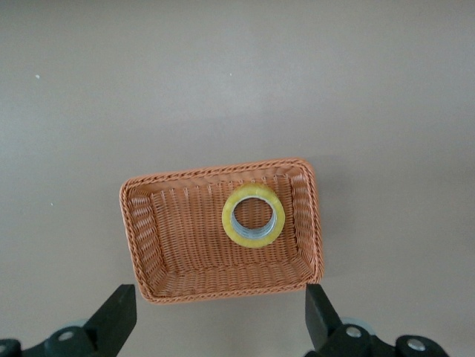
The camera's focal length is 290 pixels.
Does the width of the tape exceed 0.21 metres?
No.

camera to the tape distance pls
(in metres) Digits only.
0.508

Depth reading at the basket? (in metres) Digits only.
0.495

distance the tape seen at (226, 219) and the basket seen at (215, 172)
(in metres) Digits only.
0.085

